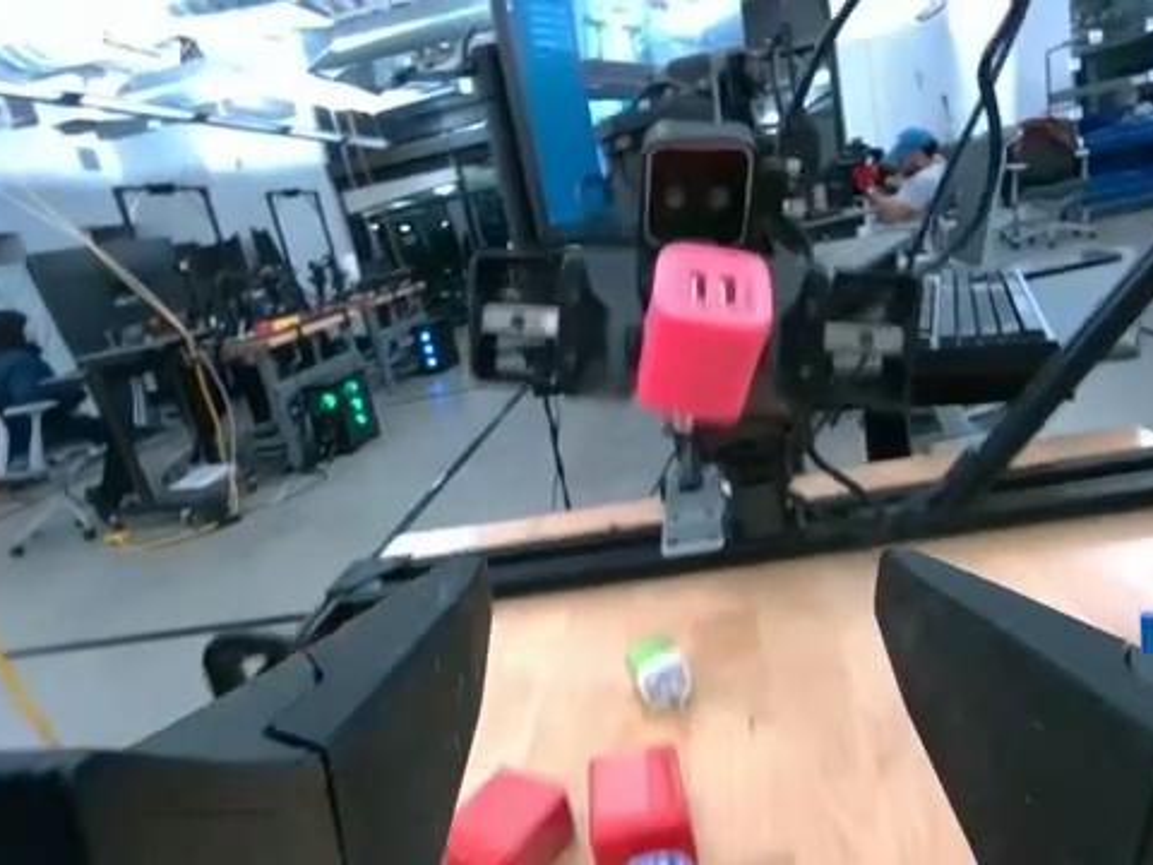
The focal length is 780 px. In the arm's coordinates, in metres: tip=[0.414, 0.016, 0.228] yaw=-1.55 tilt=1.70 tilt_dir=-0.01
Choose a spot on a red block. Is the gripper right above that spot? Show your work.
Red block: at (515, 830)
Spot straight below the gripper: below the image
Error right in the image ~ -0.093 m
Error up in the image ~ 0.201 m
Image right, in the arm's axes = (cos(yaw), sin(yaw)) = (cos(-1.55), sin(-1.55)) = (0.021, -1.000)
Image up, in the arm's axes = (-sin(yaw), cos(yaw)) = (1.000, 0.021)
Move = error right * image right + error up * image up = -0.093 * (0.021, -1.000) + 0.201 * (1.000, 0.021) = (0.199, 0.097) m
New position = tip + move = (0.414, 0.016) + (0.199, 0.097) = (0.613, 0.113) m
Length of the move = sqrt(0.199**2 + 0.097**2) = 0.221 m
Lined up (within 0.02 m)? 0.221 >= 0.02, so no
